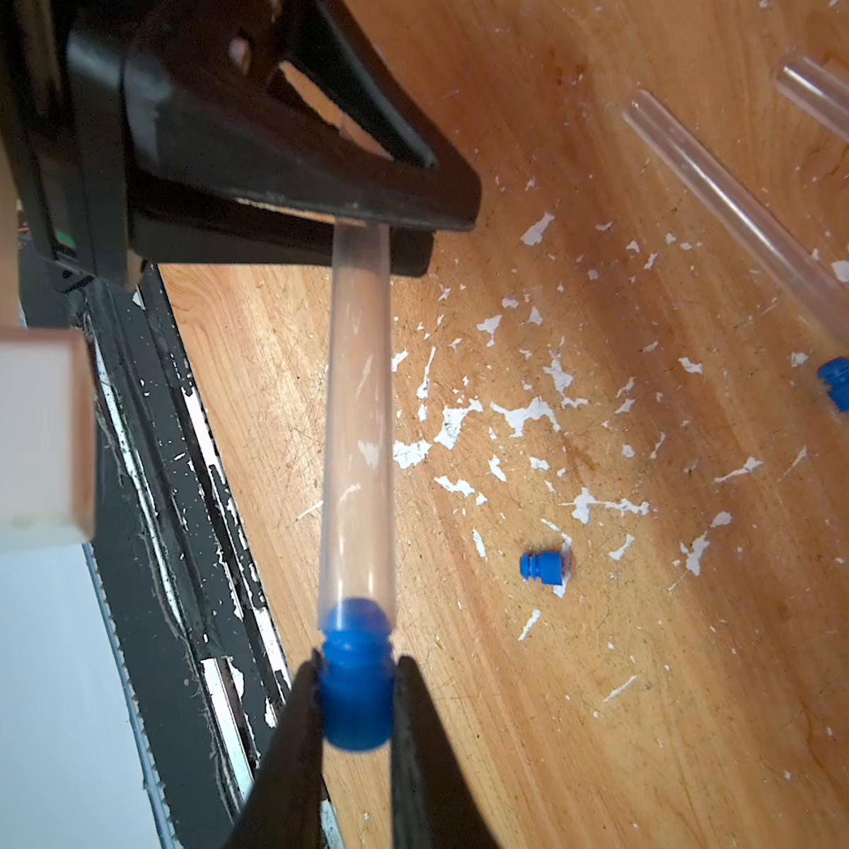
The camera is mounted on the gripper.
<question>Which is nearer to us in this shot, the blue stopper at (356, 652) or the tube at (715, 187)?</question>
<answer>Should be the blue stopper.</answer>
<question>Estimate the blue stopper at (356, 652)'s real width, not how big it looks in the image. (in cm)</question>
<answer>About 1.3 cm across.</answer>
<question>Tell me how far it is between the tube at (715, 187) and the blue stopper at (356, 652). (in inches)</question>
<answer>I'd say 10.9 in.</answer>
